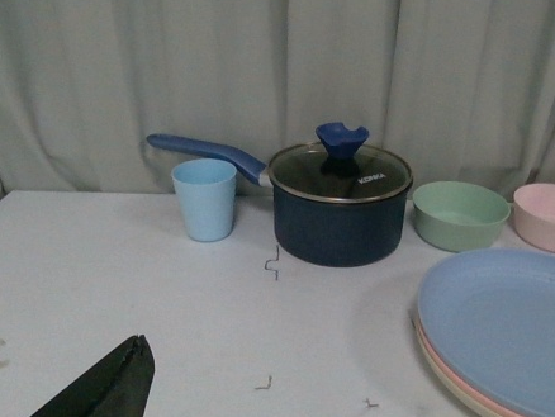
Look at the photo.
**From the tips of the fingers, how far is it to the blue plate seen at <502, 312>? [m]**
0.436 meters

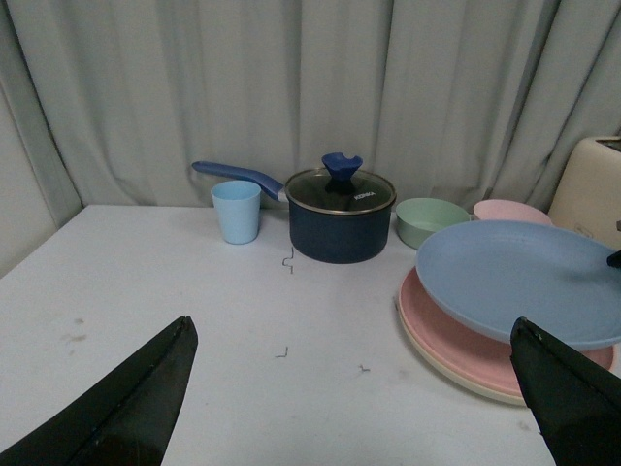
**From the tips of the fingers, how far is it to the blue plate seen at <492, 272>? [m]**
0.410 meters

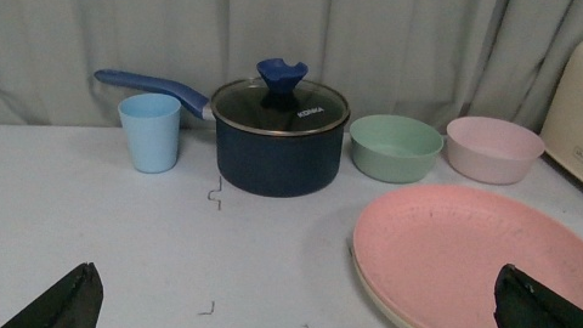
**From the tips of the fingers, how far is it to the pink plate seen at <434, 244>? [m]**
0.434 meters

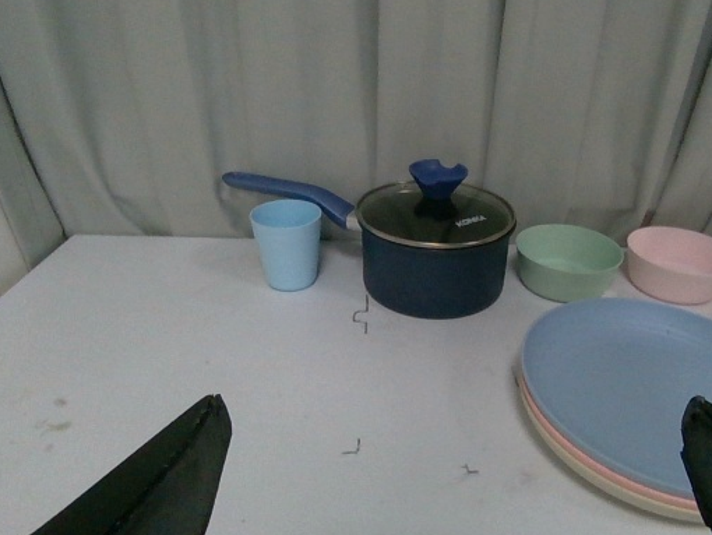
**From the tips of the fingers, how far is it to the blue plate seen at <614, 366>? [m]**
0.437 meters

